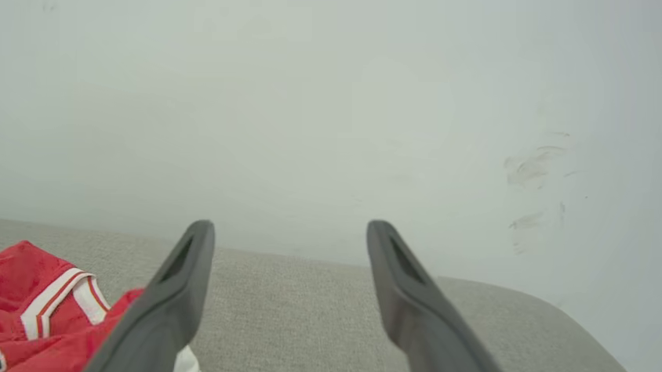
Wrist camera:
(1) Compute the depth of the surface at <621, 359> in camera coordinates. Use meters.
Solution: The depth is 0.765 m.
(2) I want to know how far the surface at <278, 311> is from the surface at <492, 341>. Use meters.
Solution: roughly 0.204 m
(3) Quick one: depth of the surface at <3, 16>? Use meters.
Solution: About 0.506 m from the camera.
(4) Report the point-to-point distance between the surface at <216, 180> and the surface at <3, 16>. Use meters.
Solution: Close to 0.393 m.
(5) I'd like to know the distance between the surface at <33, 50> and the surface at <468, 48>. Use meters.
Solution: Approximately 0.635 m.
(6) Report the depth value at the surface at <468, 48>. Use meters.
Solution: Looks like 0.565 m.
